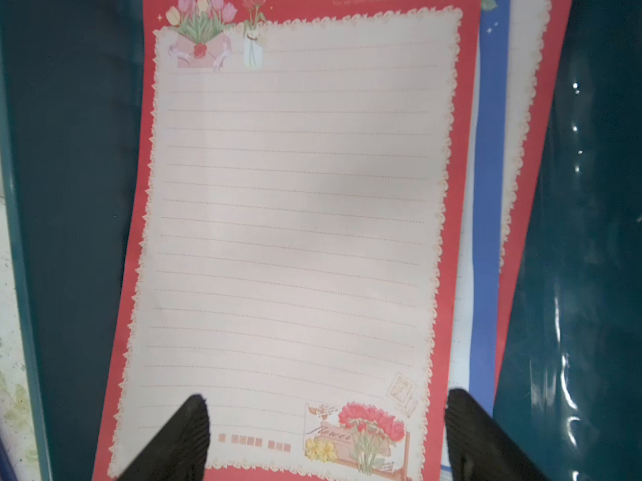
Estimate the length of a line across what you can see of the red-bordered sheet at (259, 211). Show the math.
True size ~ 16.8 cm
Endpoints: (135, 201), (459, 229)
Size in the image = sqrt((459 - 135)**2 + (229 - 201)**2) = 325 px
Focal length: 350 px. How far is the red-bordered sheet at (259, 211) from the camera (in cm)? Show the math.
Distance from the camera = focal length * true size / size in the image = 350 * 16.8 / 325 = 18.1 cm
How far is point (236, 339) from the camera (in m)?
0.189
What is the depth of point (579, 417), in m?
0.148
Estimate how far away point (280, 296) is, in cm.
18.0
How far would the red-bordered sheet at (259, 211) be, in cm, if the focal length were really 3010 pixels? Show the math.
Distance from the camera = focal length * true size / size in the image = 3010 * 16.8 / 325 = 155.6 cm
